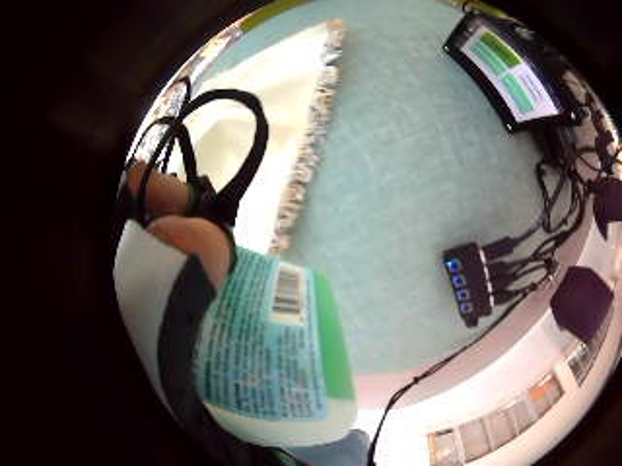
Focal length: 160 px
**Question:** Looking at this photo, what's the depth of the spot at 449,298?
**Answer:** ~16.9 centimetres

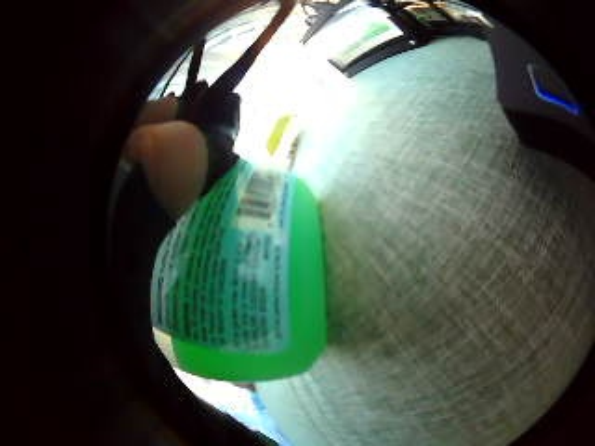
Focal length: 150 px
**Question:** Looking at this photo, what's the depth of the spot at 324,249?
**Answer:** ~8.3 centimetres

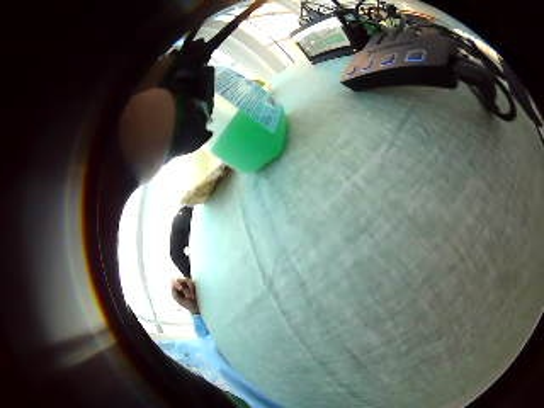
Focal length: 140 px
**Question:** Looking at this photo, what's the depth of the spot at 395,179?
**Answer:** ~7.0 centimetres

